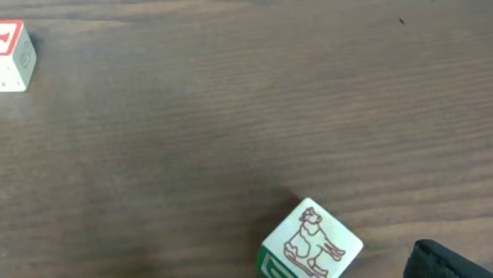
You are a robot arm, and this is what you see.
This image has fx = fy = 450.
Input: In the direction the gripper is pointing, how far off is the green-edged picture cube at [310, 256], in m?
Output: 0.062
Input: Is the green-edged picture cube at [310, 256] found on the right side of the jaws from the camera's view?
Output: Yes
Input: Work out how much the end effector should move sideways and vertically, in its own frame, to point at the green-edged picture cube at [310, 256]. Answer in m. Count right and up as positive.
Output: [0.047, -0.060]
